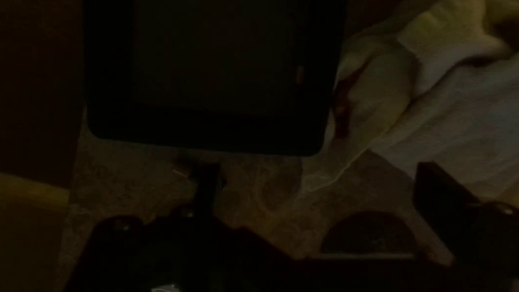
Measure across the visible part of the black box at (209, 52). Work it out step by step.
Real size ≈ 17.3 cm
Edges: (84, 52), (339, 52)
Apparent size = 339 − 84 = 255 px
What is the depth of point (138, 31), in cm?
28.3
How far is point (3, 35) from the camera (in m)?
0.81
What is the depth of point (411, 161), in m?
0.30
